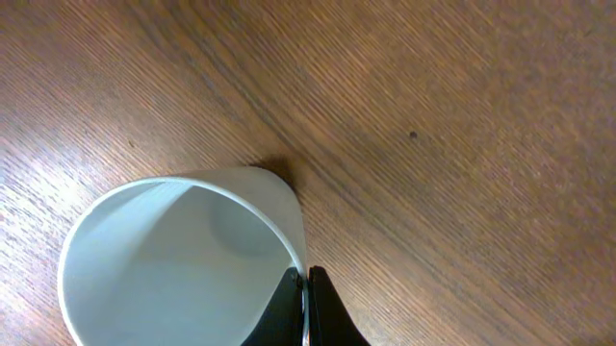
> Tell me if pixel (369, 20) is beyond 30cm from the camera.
no
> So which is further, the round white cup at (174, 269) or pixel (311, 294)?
the round white cup at (174, 269)
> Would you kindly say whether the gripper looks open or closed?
It looks closed.
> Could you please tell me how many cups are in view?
One cup.
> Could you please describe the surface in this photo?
It is a brown wooden surface with visible grain.
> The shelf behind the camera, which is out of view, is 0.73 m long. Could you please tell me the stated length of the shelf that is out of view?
The shelf is stated to be 0.73 m long.
